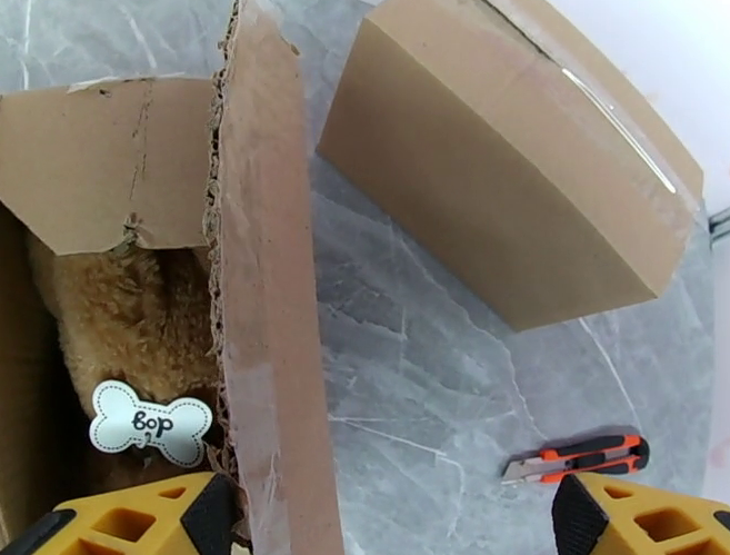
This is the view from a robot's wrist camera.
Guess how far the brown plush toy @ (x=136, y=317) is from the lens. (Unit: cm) Estimated at 16.5 cm.
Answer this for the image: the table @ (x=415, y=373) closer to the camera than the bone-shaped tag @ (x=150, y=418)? no
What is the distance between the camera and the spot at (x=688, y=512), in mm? It's about 61 mm away.
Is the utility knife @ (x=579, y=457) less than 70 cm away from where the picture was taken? yes
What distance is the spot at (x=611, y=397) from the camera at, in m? Depth: 0.402 m.
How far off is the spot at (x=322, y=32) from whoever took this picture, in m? About 0.412 m.
